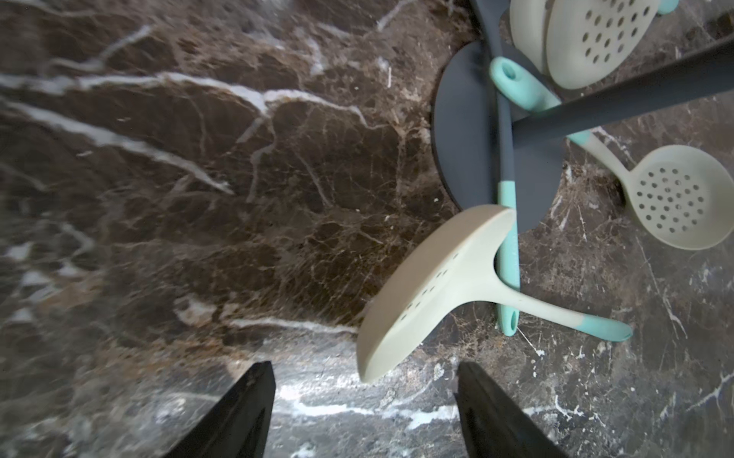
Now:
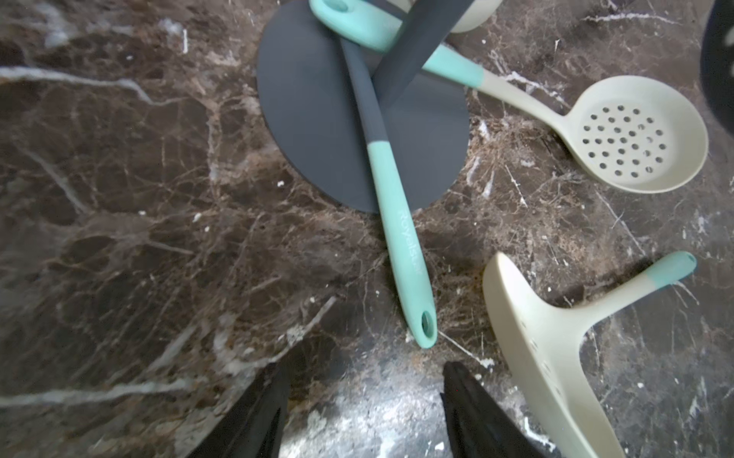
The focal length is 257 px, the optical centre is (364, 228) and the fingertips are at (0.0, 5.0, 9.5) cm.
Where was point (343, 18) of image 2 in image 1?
[512, 84]
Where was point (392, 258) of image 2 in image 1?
[502, 269]
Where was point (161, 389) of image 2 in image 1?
[359, 332]
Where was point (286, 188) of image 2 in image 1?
[439, 204]
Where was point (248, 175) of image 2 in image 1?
[418, 191]
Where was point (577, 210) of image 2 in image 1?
[619, 249]
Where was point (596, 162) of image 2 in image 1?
[644, 213]
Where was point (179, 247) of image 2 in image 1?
[376, 238]
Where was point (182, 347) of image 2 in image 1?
[372, 307]
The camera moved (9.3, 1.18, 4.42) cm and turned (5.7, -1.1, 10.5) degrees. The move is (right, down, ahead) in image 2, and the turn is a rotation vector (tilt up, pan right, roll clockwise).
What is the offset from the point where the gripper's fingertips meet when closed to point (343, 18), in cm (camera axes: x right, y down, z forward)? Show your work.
In image 1: (512, 84)
Lens distortion: small
With the camera's turn undone = (512, 84) rotated by (-5.7, 1.1, -10.5) degrees = (485, 91)
Parallax in x = 485 - 343 = 142 px
Pixels from centre = 485 - 364 = 121 px
Depth = (focal length · move right - pixels from centre · move ahead) / parallax = (257 · 9.3 - 121 · 4.42) / 142 = (2390.1 - 534.82) / 142 = 1855.28 / 142 = 13.1 cm
Right of the camera ≈ -1.0 cm
Down from the camera ≈ -10.1 cm
From the fingertips = (right, down, depth) - fingertips = (-1.0, -10.1, 13.1) - (0.0, 5.0, 9.5) = (-1.0, -15.1, 3.6) cm
Between the fingers? no
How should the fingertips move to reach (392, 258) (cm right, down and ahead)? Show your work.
In image 1: (502, 269)
Lens distortion: small
With the camera's turn undone = (502, 269) rotated by (-5.7, 1.1, -10.5) degrees = (518, 269)
Parallax in x = 518 - 392 = 126 px
Pixels from centre = 518 - 364 = 154 px
Depth = (focal length · move right - pixels from centre · move ahead) / parallax = (257 · 9.3 - 154 · 4.42) / 126 = (2390.1 - 680.68) / 126 = 1709.42 / 126 = 13.6 cm
Right of the camera = (x - centre x) · depth / focal length = (392 - 364) · 13.6 / 257 = 1.5 cm
Down from the camera = (y - centre y) · depth / focal length = (258 - 228) · 13.6 / 257 = 1.6 cm
From the fingertips = (right, down, depth) - fingertips = (1.5, 1.6, 13.6) - (0.0, 5.0, 9.5) = (1.5, -3.4, 4.1) cm
Between the fingers? no
